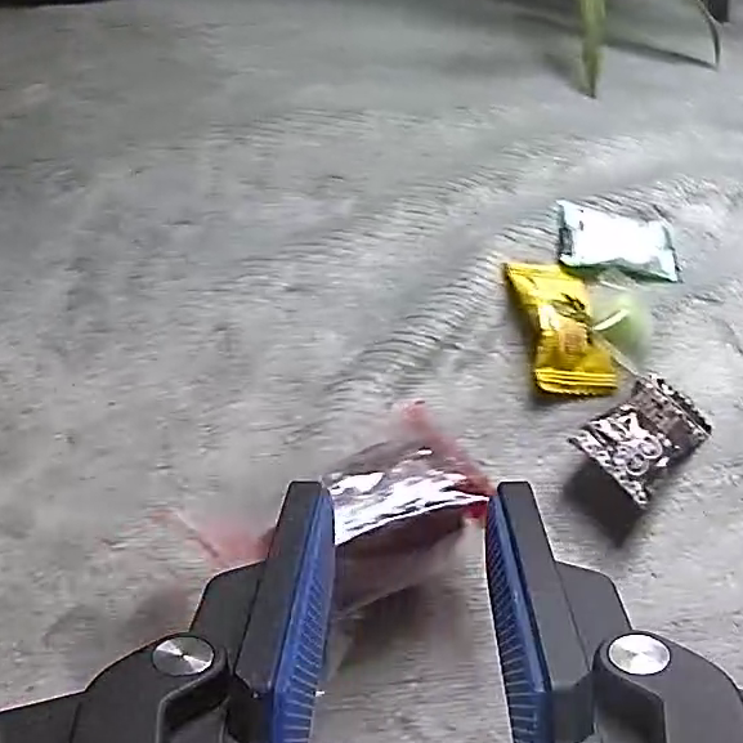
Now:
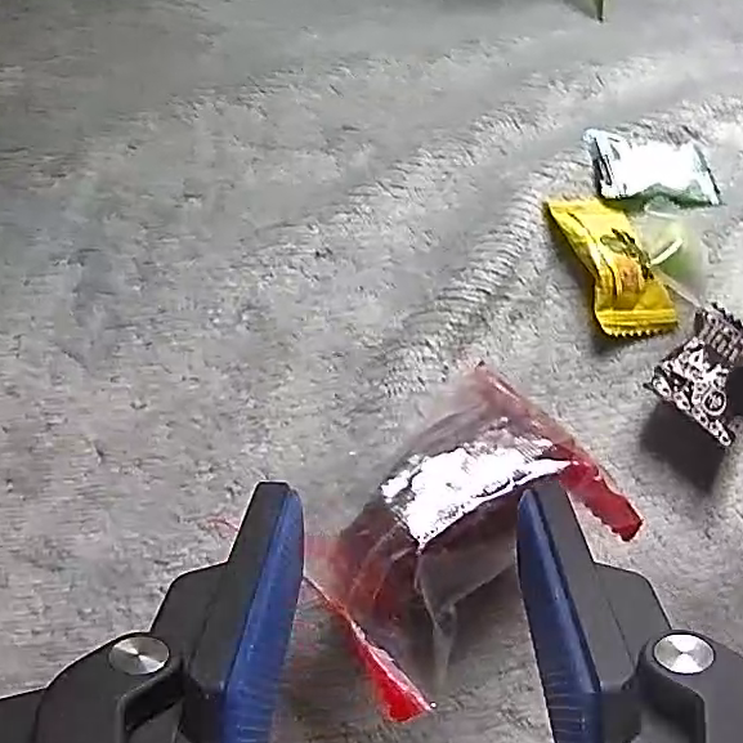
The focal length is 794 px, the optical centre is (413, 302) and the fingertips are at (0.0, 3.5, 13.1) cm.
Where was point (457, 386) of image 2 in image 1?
[393, 420]
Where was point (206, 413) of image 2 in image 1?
[168, 417]
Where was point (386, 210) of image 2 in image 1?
[358, 255]
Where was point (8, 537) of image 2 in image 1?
out of view
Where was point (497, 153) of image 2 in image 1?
[470, 214]
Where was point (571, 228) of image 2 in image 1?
[525, 289]
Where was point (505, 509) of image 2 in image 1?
[414, 526]
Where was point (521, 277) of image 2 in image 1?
[472, 330]
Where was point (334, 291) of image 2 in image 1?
[299, 323]
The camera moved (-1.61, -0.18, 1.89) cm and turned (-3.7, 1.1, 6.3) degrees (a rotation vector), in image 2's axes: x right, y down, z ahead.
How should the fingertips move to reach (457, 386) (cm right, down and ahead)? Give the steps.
In image 1: (393, 420)
Lens distortion: small
With the camera's turn undone = (393, 420) rotated by (3.7, -1.1, -6.3) degrees = (388, 370)
Shift in x = 388 − 457 = -69 px
Pixels from centre = 388 − 413 = -25 px
Depth = (focal length × move right − pixels from centre × move ahead) / shift = (794 × (-1.61) − (-25) × 1.89) / (-69) = (-1278.34 − (-47.25)) / (-69) = -1231.09 / (-69) = 17.8 cm
Right of the camera = (x − centre x) × depth / focal length = (457 − 413) × 17.8 / 794 = 1.0 cm
Down from the camera = (y − centre y) × depth / focal length = (386 − 302) × 17.8 / 794 = 1.9 cm
From the fingertips = (right, down, depth) − fingertips = (1.0, 1.9, 17.8) − (0.0, 3.5, 13.1) = (1.0, -1.6, 4.7) cm
Would closing now pinch that exact spot? no
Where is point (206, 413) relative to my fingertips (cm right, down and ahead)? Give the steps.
In image 1: (168, 417)
Lens distortion: too large to triangulate
Depth by eye ≈ 17.9 cm
Right of the camera ≈ -4.8 cm
Down from the camera ≈ 2.6 cm
From the fingertips = (right, down, depth) − fingertips = (-4.8, 2.6, 17.9) − (0.0, 3.5, 13.1) = (-4.8, -0.9, 4.8) cm
Would closing now pinch that exact spot? no
